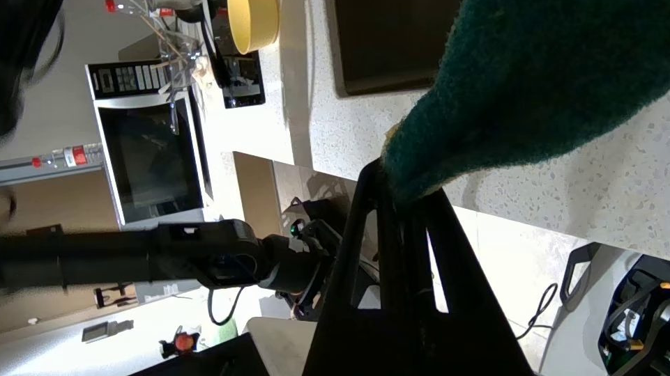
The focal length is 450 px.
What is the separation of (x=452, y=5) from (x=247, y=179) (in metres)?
0.859

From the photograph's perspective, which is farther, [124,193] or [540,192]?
[124,193]

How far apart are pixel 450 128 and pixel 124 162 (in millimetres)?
1492

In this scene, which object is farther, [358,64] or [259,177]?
[259,177]

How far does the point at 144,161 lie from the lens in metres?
1.447

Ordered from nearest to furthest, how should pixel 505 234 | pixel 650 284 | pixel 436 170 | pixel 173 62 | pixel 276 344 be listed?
pixel 436 170
pixel 276 344
pixel 650 284
pixel 173 62
pixel 505 234

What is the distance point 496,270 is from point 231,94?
1093mm

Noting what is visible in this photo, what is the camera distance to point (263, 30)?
67.1cm

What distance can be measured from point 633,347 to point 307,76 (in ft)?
2.892

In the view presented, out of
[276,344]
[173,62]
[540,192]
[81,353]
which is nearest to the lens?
[540,192]

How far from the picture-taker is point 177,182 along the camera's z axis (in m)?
1.528

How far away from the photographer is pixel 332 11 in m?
0.532

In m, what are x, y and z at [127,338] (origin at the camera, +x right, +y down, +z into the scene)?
(-1.470, 1.068, 3.244)

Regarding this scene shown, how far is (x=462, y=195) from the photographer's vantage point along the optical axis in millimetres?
371

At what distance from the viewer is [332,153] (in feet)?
1.953

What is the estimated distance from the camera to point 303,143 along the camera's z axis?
2.252ft

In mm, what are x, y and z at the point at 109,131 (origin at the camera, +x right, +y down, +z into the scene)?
(-667, -168, 1365)

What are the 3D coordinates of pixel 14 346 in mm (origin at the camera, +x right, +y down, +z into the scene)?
(-2135, 1060, 3070)

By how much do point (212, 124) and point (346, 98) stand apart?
882mm

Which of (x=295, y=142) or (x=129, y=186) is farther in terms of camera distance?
(x=129, y=186)

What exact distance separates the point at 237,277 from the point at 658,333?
81.8 cm

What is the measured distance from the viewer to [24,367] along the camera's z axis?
2942 mm

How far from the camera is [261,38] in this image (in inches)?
26.79
